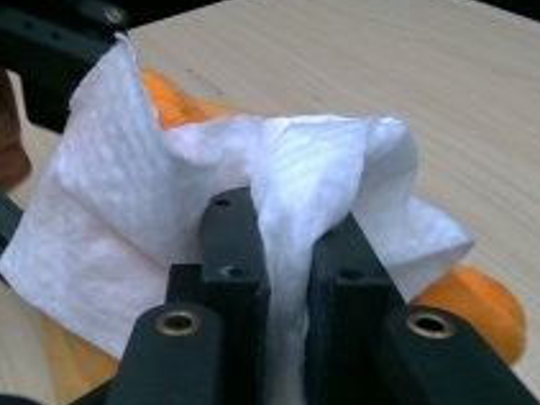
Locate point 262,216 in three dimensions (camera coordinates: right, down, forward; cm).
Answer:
(-0.1, 0.2, 9.0)

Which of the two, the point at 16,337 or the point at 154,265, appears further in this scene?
the point at 16,337

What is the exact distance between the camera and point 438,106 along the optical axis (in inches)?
17.30

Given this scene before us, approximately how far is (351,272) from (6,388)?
238 millimetres

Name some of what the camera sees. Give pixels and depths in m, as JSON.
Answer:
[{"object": "white tissue", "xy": [185, 203], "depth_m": 0.097}]

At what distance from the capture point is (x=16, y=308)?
29.0 cm

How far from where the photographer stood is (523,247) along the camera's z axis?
0.327 m

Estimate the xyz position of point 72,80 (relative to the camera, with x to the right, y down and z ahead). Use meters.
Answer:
(-0.067, -0.041, 0.183)

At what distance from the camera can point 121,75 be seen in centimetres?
9.6

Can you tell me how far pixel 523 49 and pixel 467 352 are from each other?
510mm

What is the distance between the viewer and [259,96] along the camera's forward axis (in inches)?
17.99

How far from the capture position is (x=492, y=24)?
1.807ft

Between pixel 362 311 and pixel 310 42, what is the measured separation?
48.4 cm

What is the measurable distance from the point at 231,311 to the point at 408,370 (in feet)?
0.074

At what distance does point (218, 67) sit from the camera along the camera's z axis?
49.4 cm

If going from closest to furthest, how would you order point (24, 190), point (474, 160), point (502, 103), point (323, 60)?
point (24, 190), point (474, 160), point (502, 103), point (323, 60)

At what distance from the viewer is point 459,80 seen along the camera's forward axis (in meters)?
0.470

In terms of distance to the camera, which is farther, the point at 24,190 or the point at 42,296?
the point at 24,190
